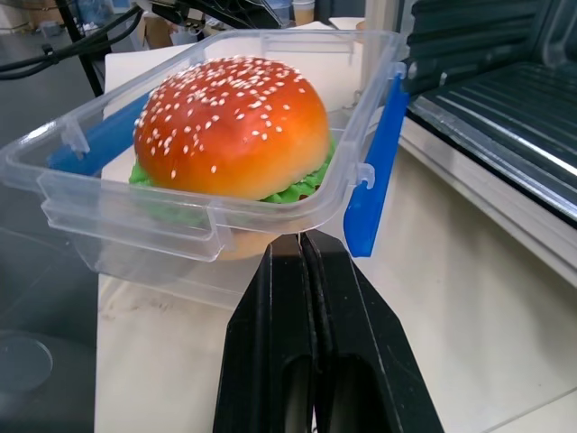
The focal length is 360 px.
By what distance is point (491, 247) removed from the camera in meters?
0.236

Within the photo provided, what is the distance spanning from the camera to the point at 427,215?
261mm

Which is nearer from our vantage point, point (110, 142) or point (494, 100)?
point (110, 142)

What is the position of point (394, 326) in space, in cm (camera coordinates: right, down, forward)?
(2.0, 2.0, 6.4)

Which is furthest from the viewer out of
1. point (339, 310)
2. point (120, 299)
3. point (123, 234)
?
point (120, 299)

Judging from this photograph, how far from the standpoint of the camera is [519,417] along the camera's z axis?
0.167m

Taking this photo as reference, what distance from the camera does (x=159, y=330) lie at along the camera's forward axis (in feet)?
0.676

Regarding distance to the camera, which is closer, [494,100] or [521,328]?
[521,328]

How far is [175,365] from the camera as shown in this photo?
190 millimetres

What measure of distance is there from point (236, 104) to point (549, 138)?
215mm

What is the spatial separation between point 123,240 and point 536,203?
0.211 meters

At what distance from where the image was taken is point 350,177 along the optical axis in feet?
0.438

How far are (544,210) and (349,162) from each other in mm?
123

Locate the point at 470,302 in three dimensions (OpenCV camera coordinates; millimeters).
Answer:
(111, 52, 211)

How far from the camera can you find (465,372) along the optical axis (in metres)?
0.183

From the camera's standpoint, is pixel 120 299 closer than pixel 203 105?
No

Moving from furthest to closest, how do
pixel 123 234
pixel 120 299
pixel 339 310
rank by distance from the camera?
1. pixel 120 299
2. pixel 123 234
3. pixel 339 310

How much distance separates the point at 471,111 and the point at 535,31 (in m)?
0.135

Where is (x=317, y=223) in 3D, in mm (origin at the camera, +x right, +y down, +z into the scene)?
(11, 2, 111)

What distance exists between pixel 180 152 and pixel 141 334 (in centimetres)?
11.7

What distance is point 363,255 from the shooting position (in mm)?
153

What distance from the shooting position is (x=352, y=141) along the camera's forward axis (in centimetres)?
14.7

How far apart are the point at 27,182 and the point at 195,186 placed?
0.064 metres
